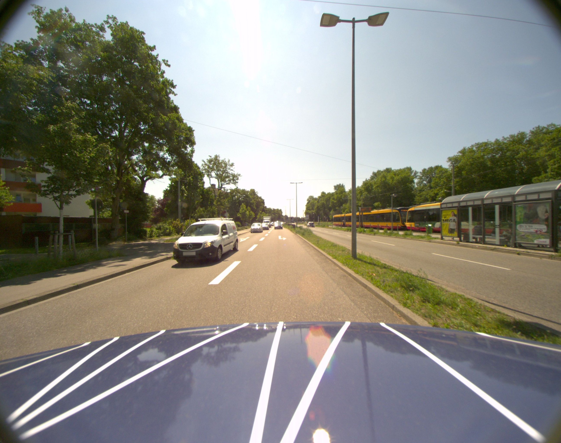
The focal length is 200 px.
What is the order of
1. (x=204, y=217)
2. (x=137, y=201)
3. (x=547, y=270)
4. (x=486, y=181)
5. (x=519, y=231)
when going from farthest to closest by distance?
(x=486, y=181)
(x=204, y=217)
(x=137, y=201)
(x=519, y=231)
(x=547, y=270)

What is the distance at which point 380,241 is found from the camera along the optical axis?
15.5 m

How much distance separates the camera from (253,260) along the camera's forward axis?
8.83 meters

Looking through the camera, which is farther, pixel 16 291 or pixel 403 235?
pixel 403 235

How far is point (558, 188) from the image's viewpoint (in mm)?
7952

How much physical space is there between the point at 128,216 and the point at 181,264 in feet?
49.1

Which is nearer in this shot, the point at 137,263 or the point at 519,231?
the point at 137,263

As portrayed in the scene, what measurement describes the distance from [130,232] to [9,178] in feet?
71.0

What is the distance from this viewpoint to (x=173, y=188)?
35.1 metres

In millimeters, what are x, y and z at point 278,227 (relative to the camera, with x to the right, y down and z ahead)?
(-695, 774, 41812)

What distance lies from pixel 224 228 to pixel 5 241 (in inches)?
627

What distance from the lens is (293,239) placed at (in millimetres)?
17100

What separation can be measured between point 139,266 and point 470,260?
43.9ft

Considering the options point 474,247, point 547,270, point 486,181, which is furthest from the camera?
point 486,181

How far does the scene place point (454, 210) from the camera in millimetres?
12404

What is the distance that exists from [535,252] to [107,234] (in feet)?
91.2

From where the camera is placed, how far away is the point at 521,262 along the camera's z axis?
7580mm

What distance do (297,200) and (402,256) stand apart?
2817cm

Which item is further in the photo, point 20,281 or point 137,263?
point 137,263

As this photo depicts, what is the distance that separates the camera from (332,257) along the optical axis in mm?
8014

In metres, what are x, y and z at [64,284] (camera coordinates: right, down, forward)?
(-6.11, 1.72, 5.54)

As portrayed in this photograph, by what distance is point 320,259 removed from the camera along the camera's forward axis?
8.30 meters

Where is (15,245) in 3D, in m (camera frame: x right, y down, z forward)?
(-17.69, 1.44, 13.09)
